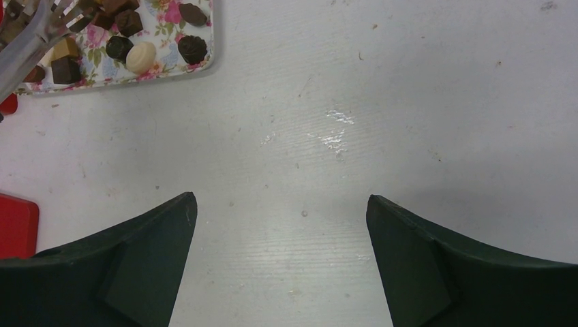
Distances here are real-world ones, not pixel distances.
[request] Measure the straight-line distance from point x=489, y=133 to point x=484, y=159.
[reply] Close to 21 millimetres.
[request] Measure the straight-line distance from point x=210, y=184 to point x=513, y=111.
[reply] Close to 285 millimetres.
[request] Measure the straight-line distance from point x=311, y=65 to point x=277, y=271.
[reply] Close to 205 millimetres.
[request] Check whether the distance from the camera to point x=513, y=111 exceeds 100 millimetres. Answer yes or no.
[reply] yes
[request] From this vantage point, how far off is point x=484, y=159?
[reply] Its depth is about 244 millimetres.
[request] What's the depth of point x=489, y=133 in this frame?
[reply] Depth: 242 millimetres.
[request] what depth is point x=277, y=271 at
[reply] 297 millimetres or so.
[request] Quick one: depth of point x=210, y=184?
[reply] It's about 316 millimetres away.
